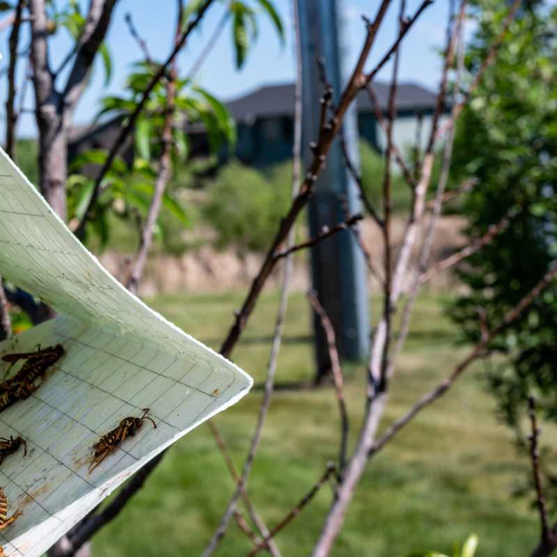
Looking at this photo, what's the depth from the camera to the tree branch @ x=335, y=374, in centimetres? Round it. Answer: 132
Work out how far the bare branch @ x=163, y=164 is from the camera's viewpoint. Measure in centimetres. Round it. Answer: 141
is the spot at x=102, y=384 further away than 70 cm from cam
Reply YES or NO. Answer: YES
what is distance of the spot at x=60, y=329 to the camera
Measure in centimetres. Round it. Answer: 106
